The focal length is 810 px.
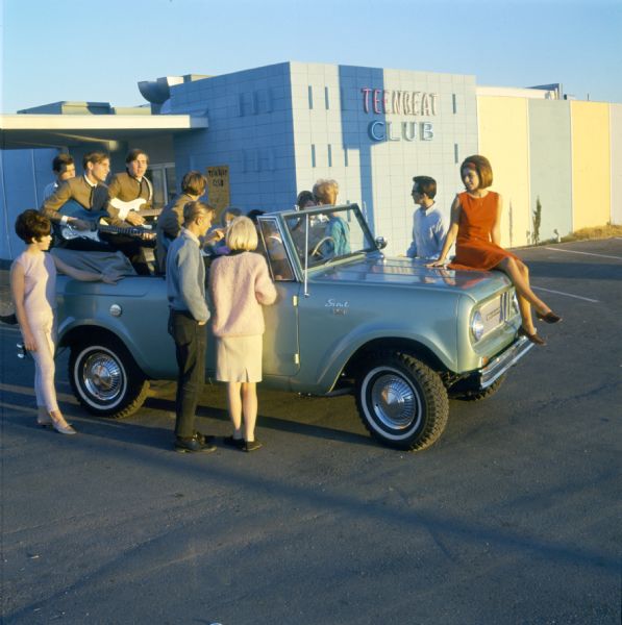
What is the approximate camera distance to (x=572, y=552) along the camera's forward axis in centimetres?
434

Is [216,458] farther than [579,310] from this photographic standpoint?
No

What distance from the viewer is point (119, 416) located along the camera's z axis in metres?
7.30

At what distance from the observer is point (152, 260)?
7.72 metres

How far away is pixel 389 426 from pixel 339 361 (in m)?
0.62

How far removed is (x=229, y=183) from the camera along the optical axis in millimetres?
17203

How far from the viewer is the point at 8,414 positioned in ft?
25.0

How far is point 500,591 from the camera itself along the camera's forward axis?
398cm

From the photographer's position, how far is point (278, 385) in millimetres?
6457

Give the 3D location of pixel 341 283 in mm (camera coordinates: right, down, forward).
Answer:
(232, -220, 6211)

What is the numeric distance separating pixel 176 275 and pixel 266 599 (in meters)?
2.82

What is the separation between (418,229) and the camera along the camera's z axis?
825cm

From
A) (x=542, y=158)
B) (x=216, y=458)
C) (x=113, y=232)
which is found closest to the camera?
(x=216, y=458)

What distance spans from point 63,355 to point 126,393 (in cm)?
338

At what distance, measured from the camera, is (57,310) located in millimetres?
7273

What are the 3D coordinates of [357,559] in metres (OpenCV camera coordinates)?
(0.26, 1.35, 4.40)

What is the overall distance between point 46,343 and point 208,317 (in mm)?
1641

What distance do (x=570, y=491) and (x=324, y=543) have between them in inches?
65.8

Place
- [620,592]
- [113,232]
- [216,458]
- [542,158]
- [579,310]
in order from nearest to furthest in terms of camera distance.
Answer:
[620,592] → [216,458] → [113,232] → [579,310] → [542,158]

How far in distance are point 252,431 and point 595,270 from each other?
37.5 ft

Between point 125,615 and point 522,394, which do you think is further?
point 522,394

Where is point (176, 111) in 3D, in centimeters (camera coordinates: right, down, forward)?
(-301, -449, 1811)
